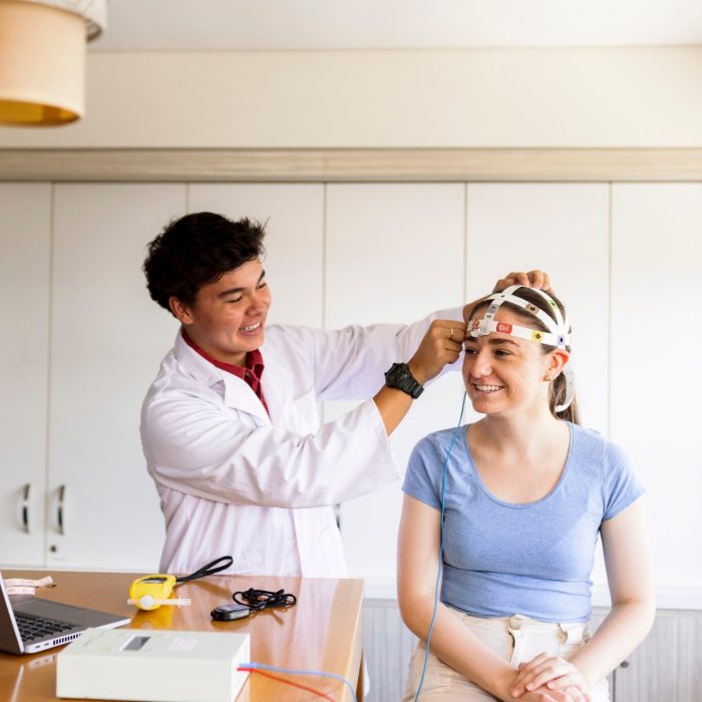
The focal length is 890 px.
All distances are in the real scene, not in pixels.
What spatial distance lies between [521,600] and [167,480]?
0.82 m

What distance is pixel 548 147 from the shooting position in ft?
10.9

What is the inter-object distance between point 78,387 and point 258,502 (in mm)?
1831

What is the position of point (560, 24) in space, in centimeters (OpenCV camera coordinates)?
(74, -115, 313)

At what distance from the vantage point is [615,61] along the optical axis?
3.34 m

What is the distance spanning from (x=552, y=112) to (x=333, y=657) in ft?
8.17

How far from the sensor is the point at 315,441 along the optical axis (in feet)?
6.16

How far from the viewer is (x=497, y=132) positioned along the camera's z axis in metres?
3.35

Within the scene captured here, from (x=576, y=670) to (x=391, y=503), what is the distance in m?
1.75

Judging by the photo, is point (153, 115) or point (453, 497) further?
point (153, 115)

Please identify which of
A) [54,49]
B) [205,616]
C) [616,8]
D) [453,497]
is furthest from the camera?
[616,8]

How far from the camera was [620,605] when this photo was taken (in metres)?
1.88

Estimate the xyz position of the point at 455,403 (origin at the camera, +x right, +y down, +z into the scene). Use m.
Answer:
(0.40, 0.20, 3.40)

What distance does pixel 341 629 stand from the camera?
157 centimetres

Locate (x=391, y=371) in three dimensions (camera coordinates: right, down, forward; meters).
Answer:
(0.09, 0.04, 1.91)

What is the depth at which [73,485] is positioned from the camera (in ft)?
11.6

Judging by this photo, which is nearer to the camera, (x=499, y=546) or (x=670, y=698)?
(x=499, y=546)

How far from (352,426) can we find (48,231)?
7.13ft

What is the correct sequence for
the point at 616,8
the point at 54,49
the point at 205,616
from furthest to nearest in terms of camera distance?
the point at 616,8 > the point at 205,616 > the point at 54,49

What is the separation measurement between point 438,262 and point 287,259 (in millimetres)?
588

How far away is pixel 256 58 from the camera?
3.43 metres

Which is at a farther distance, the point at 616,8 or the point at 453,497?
the point at 616,8

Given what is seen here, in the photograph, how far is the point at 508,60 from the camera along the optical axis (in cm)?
336
